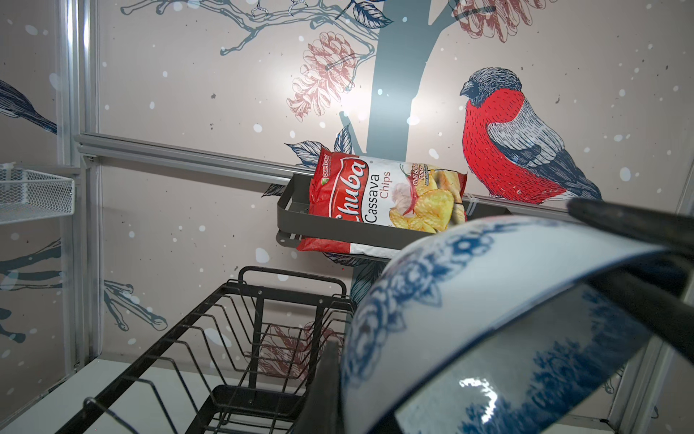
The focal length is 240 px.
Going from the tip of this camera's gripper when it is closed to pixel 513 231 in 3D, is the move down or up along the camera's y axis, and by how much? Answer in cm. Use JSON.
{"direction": "up", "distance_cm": 4.6}

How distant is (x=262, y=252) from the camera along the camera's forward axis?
52.9 centimetres

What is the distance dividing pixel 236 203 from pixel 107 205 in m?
0.262

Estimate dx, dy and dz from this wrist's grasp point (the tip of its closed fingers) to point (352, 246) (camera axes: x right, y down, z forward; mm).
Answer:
(11, -3, 265)

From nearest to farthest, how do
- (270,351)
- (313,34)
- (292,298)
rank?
(292,298) → (313,34) → (270,351)

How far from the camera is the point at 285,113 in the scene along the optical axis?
490 mm

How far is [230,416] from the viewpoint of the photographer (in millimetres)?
418

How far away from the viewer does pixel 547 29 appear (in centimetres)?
47.0

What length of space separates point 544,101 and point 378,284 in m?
0.606

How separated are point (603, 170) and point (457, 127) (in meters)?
0.310

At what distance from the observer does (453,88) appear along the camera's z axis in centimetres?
48.8

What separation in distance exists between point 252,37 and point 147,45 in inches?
7.71

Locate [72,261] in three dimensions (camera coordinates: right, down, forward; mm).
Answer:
(-545, 93, 486)

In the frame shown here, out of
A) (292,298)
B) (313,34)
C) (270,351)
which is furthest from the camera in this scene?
(270,351)

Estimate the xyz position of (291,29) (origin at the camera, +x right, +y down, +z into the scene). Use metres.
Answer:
(-0.105, -0.327, 0.470)

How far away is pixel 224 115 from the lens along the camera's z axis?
19.11 inches

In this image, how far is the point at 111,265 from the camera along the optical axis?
1.713 ft

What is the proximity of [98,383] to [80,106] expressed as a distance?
0.479 metres

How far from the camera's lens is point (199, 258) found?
1.730ft

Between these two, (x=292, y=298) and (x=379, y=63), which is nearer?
(x=292, y=298)

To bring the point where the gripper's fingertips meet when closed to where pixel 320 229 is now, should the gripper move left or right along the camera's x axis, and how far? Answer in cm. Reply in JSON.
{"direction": "left", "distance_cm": 3.6}

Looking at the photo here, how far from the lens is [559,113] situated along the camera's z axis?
488 mm

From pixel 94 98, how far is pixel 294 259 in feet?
1.558

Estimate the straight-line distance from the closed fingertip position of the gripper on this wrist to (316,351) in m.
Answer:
0.342

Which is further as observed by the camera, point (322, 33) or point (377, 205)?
point (322, 33)

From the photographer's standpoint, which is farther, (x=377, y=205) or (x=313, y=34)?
(x=313, y=34)

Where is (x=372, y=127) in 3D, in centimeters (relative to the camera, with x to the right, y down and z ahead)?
(5.4, -16.0, 49.8)
